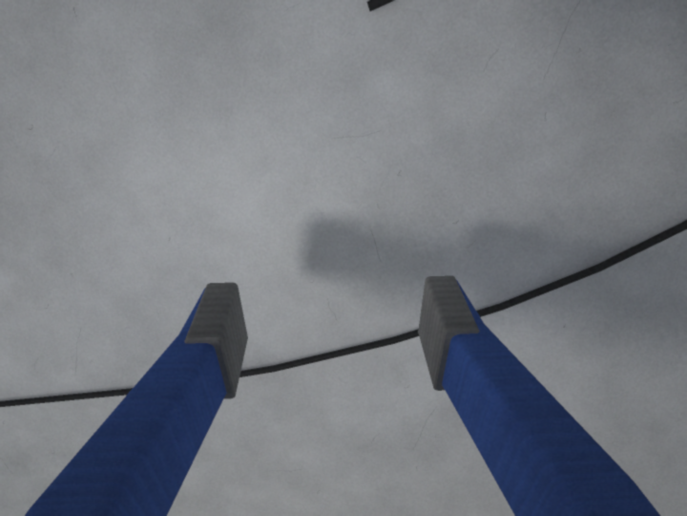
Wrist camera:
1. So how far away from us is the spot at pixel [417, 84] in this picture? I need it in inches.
5
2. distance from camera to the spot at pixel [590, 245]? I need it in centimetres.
15
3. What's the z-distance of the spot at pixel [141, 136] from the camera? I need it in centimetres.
15
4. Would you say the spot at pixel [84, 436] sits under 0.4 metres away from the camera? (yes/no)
Yes.
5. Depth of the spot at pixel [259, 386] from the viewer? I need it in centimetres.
18
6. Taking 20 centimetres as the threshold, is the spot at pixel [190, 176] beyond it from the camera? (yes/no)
No.
